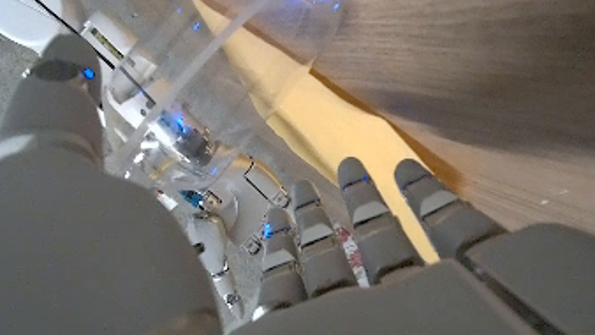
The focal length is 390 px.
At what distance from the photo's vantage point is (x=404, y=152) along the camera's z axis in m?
0.259

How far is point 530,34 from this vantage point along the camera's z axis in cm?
12.2

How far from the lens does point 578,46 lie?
0.115 m

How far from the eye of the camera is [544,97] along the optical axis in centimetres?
13.8

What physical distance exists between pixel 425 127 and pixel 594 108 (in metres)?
0.094

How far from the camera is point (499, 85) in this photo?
149mm

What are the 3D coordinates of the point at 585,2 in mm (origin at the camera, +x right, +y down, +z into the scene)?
(66, -35, 103)

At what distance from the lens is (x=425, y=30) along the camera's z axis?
0.156 metres

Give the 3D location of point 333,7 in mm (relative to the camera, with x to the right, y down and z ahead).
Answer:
(14, -61, 173)

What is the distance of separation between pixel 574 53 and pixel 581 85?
0.038 ft

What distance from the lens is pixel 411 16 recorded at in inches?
6.11

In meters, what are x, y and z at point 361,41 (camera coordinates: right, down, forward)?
(0.029, -0.055, 0.198)

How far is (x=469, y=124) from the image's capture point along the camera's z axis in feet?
0.599

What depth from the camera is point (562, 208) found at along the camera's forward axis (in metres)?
0.180
